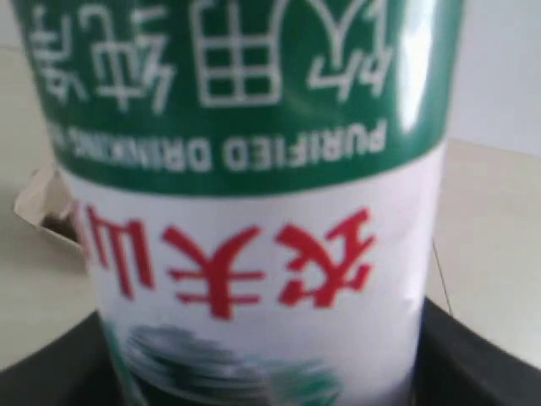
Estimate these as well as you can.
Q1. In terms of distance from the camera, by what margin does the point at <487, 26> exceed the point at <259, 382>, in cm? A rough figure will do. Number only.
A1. 39

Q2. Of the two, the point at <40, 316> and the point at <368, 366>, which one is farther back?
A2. point at <40, 316>

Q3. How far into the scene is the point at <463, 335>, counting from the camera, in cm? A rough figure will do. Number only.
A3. 8

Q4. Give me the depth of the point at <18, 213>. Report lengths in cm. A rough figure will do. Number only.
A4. 36

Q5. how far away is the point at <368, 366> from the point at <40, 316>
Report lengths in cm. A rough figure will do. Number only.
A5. 39

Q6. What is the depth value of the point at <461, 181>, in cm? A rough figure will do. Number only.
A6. 57

